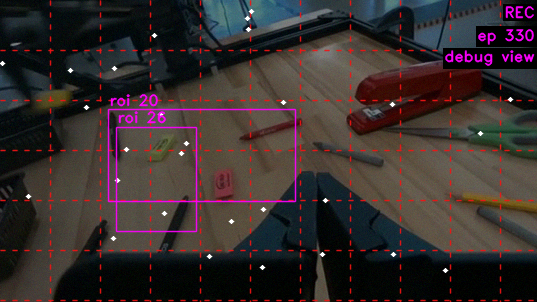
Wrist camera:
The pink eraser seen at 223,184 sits 362 millimetres from the camera.
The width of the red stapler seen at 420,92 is 63 millimetres.
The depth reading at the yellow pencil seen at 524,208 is 278 millimetres.
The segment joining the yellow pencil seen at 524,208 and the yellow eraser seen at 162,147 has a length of 413 millimetres.
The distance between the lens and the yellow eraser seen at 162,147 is 443 millimetres.
